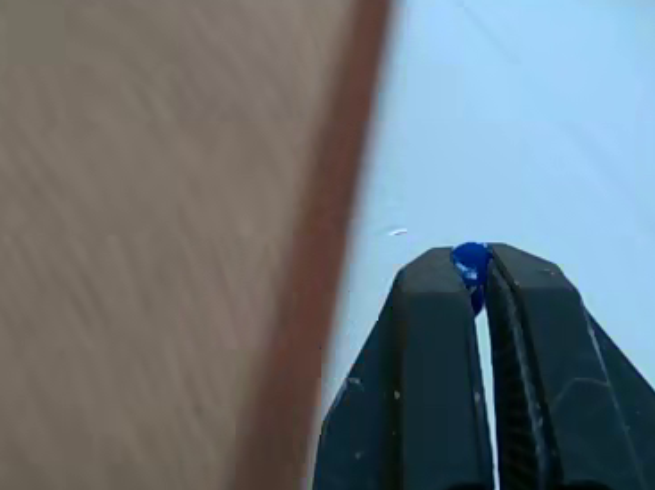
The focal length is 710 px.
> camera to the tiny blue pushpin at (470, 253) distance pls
The depth is 9.5 centimeters.
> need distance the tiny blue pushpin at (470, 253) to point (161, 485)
Straight line: 9.3 centimeters.
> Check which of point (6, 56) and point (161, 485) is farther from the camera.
Looks like point (6, 56).
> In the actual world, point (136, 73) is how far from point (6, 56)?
Close to 3.2 centimeters.
